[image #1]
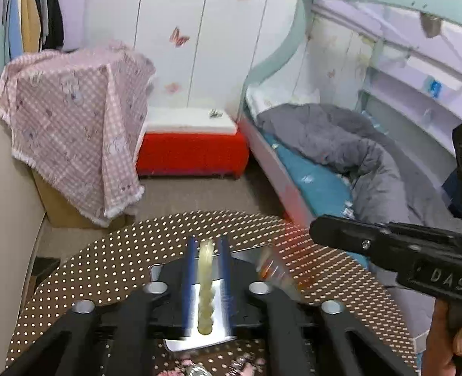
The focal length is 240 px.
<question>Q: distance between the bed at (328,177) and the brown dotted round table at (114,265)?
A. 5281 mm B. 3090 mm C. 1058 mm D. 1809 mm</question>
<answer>C. 1058 mm</answer>
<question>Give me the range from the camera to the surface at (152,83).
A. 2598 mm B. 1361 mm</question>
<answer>B. 1361 mm</answer>
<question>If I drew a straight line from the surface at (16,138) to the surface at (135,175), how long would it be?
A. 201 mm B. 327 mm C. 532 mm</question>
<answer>C. 532 mm</answer>
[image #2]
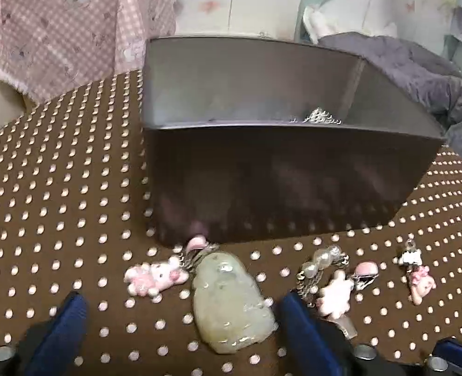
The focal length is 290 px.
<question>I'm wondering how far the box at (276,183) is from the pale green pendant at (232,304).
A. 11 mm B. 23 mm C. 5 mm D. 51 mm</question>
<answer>D. 51 mm</answer>
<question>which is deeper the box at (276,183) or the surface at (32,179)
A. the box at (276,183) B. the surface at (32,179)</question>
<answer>B. the surface at (32,179)</answer>
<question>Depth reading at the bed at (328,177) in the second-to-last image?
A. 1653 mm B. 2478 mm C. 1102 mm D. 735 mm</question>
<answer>C. 1102 mm</answer>
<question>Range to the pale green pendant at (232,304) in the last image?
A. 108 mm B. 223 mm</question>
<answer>A. 108 mm</answer>
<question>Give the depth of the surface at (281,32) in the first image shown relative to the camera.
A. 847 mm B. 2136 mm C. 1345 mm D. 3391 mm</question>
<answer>C. 1345 mm</answer>
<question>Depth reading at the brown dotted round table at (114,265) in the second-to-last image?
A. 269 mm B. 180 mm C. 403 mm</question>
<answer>A. 269 mm</answer>
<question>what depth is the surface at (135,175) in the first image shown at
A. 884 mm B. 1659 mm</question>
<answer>A. 884 mm</answer>
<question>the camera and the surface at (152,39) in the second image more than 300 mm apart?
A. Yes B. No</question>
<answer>B. No</answer>
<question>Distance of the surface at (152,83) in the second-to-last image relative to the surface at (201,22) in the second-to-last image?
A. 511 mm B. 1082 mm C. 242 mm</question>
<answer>A. 511 mm</answer>
